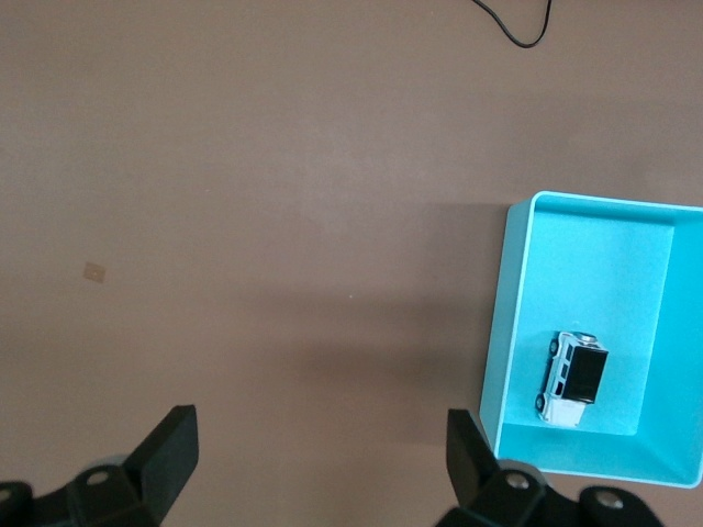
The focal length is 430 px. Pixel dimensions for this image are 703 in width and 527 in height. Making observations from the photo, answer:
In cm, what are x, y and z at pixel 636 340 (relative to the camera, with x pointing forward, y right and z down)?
(57.1, 38.3, 10.3)

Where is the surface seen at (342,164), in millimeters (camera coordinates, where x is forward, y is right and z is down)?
(557, -16, -133)

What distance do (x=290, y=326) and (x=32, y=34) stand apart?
1.669ft

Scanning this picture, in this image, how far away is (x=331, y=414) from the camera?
590mm

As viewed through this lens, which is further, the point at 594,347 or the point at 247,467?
the point at 247,467

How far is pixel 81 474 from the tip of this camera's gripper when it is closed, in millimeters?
82

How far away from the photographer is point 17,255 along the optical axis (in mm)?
578

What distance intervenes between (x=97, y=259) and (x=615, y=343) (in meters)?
0.715

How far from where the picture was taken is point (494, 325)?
557 mm

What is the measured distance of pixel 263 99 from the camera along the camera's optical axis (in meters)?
0.551

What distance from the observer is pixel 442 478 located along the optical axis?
0.595 m

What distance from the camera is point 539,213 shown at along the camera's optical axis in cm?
55.4

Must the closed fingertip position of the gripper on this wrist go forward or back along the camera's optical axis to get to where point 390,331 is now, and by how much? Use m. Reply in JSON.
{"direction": "forward", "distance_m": 0.413}

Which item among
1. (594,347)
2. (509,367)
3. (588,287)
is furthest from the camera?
(588,287)

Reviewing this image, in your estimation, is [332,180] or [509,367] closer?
[509,367]

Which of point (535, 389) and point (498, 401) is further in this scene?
point (535, 389)

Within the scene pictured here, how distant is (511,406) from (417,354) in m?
0.151

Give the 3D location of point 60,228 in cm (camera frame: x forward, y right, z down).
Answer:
(57.3, -39.9, -5.0)

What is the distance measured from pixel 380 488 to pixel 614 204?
476mm

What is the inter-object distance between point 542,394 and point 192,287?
49.8 cm

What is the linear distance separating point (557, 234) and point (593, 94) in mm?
184

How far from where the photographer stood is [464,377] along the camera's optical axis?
58.1 cm

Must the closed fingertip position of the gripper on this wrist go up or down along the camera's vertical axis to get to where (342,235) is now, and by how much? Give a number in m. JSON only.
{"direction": "up", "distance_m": 0.099}

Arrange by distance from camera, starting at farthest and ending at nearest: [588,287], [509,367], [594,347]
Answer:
[588,287] → [594,347] → [509,367]

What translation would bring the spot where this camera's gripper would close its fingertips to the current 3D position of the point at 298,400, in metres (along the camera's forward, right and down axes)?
(0.425, -0.067, 0.127)

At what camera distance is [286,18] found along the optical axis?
1.775 ft

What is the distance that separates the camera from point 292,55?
0.545 m
